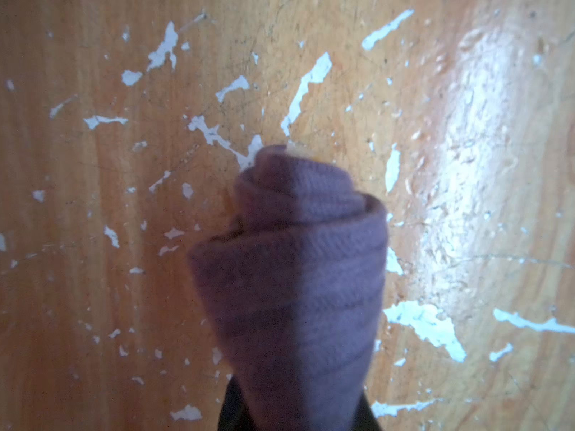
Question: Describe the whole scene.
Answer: A bundle of muted purple ribbed cloth, rolled or folded up, sits at the lower middle of the view, with dark parts of what looks like the gripper at the bottom edge. Behind it is a brown wood-look surface covered in scratches and pale chipped patches. Bright light reflects off the right side of the surface.

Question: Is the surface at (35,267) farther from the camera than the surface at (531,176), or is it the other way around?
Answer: the surface at (35,267)

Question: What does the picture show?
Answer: A rolled piece of ribbed, dull purple fabric is seen against a worn, wood-patterned surface with many pale chips.

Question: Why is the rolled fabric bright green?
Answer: The rolled fabric is actually a dull purple, not green.

